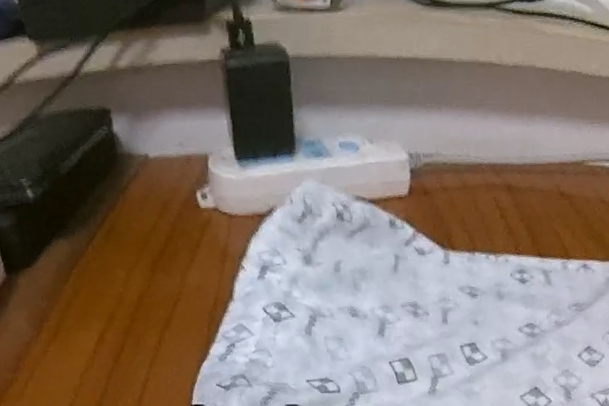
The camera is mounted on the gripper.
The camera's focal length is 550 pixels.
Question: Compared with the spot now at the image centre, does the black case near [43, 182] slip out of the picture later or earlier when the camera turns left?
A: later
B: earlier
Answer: A: later

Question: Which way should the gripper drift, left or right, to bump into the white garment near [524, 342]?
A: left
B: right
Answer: B: right

